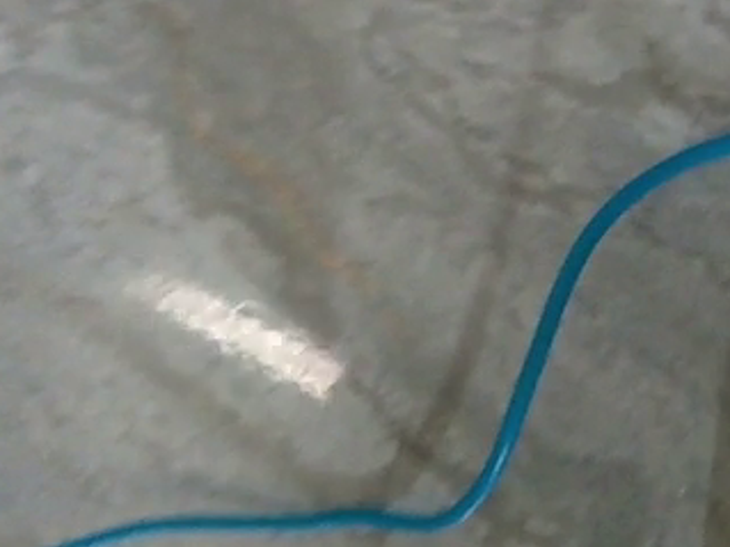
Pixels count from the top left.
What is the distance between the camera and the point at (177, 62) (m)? 0.102 metres
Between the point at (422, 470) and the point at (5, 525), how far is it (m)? 0.058 metres
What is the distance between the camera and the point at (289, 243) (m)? 0.101 metres
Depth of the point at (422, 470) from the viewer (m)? 0.100 metres
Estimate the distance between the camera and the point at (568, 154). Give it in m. 0.089 metres
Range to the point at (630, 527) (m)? 0.093 metres
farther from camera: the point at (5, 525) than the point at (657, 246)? yes
